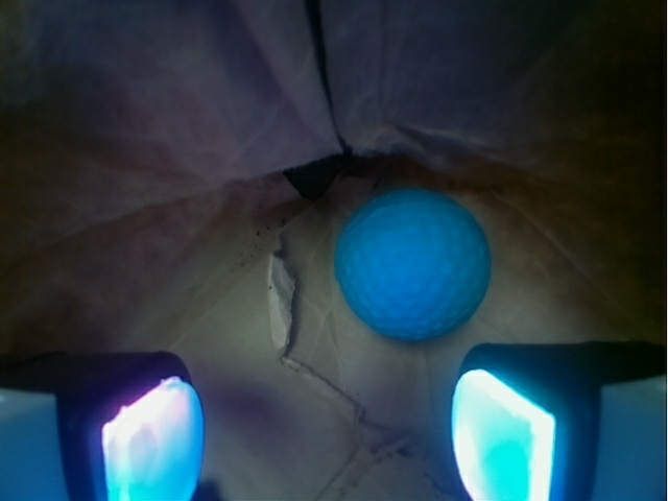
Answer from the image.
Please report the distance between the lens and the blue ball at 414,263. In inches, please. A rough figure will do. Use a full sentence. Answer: From where the picture was taken, the blue ball at 414,263 is about 3 inches away.
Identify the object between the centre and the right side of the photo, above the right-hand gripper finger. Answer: It is a ball with a dimpled surface.
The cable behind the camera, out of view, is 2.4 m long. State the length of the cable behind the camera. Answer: The cable behind the camera is 2.4 m long.
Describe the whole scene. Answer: A blue dimpled ball rests on a pale, creased surface in dim light, with darker folds of material behind it. Two gripper fingers with brightly glowing tips reach in from the bottom left and bottom right.
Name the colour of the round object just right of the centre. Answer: Blue
